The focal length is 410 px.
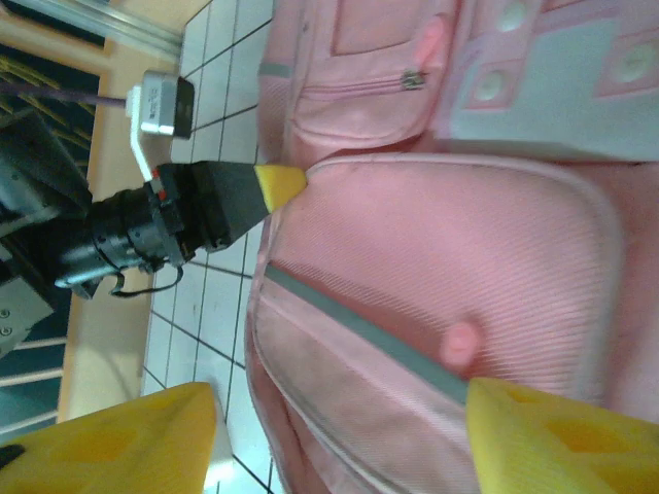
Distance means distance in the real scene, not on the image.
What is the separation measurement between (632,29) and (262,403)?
1.000 feet

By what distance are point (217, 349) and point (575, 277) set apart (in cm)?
43.2

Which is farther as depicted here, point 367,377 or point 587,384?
point 367,377

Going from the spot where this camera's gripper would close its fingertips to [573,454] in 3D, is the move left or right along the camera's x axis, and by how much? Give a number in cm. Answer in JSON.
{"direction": "right", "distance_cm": 3.4}

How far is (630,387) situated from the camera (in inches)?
5.49

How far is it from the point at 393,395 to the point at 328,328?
0.055m

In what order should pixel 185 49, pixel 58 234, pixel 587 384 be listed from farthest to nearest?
pixel 185 49 → pixel 58 234 → pixel 587 384

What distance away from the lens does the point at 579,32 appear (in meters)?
0.168

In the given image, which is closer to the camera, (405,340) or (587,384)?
(587,384)

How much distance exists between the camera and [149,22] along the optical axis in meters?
0.705

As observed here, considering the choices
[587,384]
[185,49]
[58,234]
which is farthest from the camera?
[185,49]

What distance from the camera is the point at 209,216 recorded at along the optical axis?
29.1cm

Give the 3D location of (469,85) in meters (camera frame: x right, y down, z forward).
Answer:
(0.071, -0.084, 0.205)

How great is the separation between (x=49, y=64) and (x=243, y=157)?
1.367ft

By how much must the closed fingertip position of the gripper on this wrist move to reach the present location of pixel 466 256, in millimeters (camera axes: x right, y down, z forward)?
(59, -32, 87)

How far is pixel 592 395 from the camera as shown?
5.73 inches

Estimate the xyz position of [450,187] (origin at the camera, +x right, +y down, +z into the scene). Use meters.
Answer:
(0.058, -0.030, 0.195)

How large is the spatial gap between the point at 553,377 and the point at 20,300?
324 mm

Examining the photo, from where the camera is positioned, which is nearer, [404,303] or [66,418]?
[404,303]

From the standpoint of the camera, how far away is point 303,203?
29.5 centimetres

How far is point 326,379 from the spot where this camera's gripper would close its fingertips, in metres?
0.148

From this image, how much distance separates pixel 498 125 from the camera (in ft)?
0.620

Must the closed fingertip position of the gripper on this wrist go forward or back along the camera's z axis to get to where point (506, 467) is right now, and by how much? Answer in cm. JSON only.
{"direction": "back", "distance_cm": 2.1}

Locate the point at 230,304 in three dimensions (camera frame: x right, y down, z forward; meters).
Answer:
(-0.119, 0.063, 0.488)

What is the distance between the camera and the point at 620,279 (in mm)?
145

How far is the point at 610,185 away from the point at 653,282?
39 millimetres

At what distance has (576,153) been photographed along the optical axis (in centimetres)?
16.5
